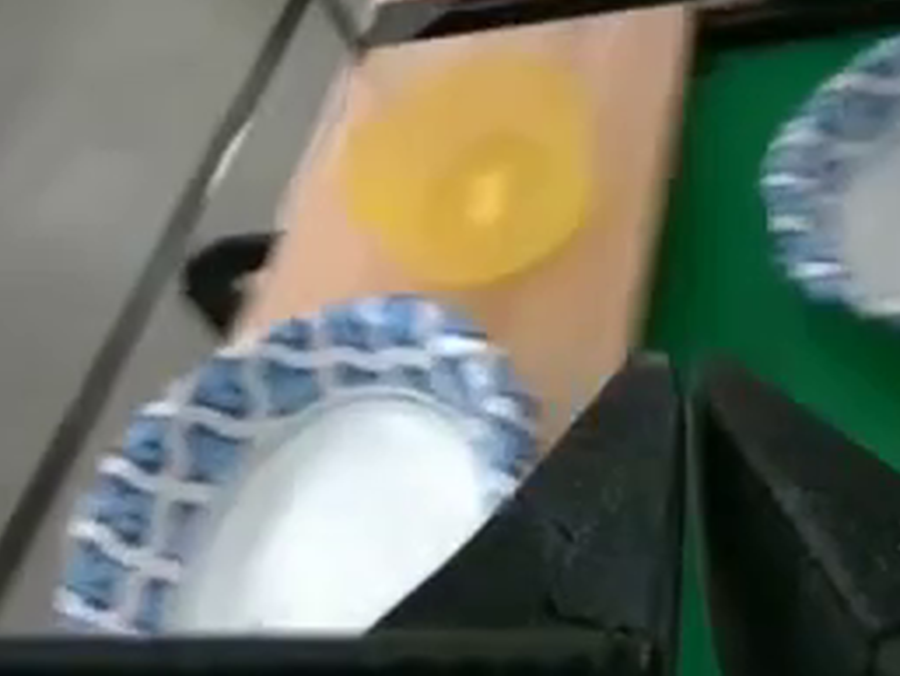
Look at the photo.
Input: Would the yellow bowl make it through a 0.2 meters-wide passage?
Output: Yes
